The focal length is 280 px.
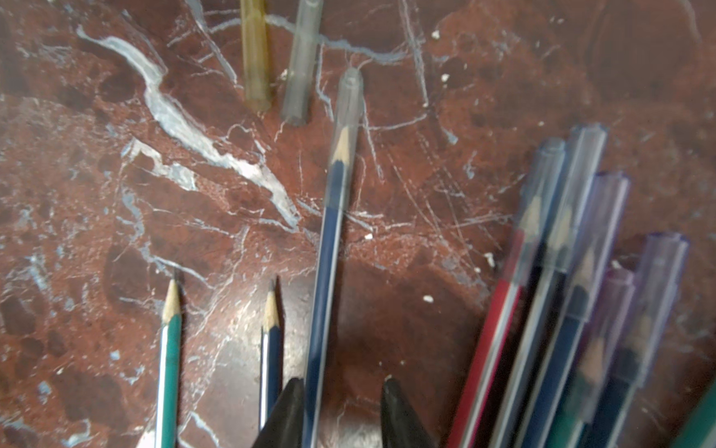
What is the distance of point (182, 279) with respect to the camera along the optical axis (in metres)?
0.11

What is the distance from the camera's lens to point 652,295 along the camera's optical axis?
94 millimetres

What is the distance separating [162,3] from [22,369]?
16.1 cm

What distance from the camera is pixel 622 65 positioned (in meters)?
0.10

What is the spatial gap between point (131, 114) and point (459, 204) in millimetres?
138

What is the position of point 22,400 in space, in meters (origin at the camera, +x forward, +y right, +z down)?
(0.111, -0.149, 0.073)

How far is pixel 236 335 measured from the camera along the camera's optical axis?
10.7 centimetres

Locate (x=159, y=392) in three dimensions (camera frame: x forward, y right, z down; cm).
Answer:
(10.2, -7.8, 6.2)

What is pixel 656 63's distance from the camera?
0.10 meters

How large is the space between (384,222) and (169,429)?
0.12 metres

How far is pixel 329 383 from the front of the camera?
104 mm

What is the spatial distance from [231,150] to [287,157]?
2.3 cm

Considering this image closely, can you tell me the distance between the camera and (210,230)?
109 millimetres

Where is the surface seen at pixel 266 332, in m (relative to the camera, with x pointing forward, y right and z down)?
(0.100, -0.034, 0.038)

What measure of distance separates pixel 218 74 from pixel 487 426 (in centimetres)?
16.2

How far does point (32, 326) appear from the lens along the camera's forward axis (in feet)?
0.37

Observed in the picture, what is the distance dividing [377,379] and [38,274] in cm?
15.2

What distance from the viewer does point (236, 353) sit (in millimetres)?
106
